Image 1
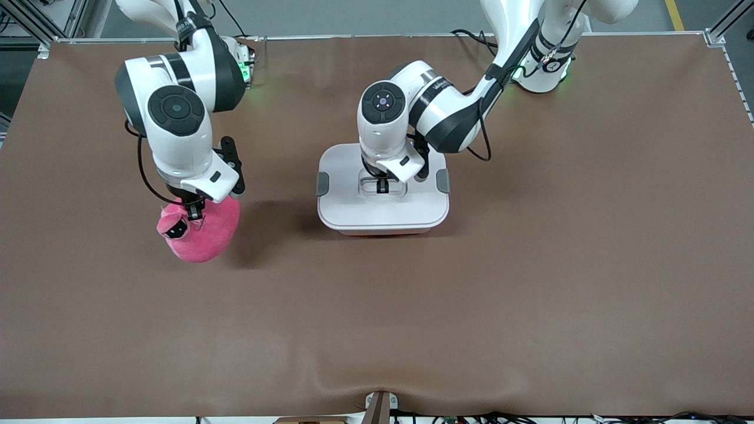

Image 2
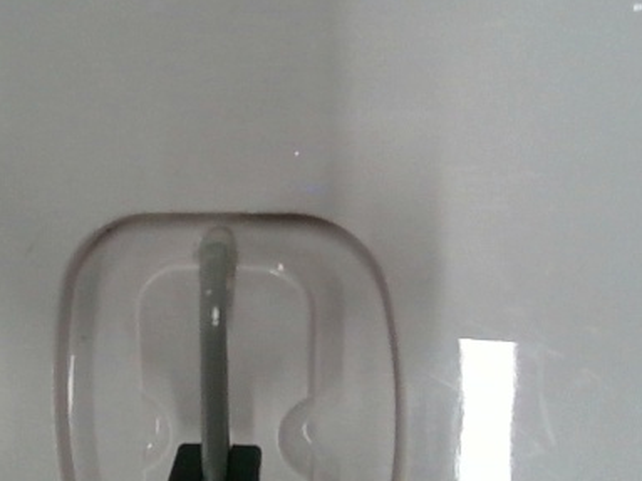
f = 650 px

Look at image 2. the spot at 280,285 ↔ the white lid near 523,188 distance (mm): 68
